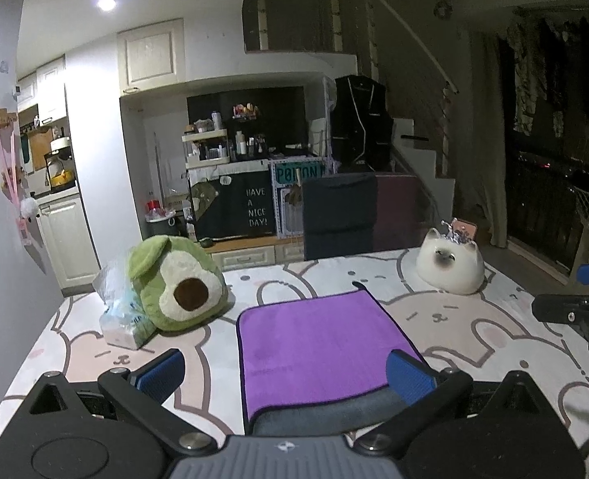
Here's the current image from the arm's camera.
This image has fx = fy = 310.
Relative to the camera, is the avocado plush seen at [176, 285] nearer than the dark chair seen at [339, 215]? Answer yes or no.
Yes
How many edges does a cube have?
A cube has 12 edges.
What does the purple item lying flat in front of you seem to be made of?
Fabric
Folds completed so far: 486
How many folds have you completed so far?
I have completed 486 folds so far.
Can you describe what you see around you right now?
I'm looking across a pale, marble-patterned surface with a purple cloth laid flat in the middle, a green avocado plush to the left and a white, round, cat-like object to the right. Behind it are dark chair backs and a kitchen-like area with white cabinets, shelves and a black letter board. Black and blue gripper fingers show at the bottom of my view.
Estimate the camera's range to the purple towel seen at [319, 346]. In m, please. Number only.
0.49
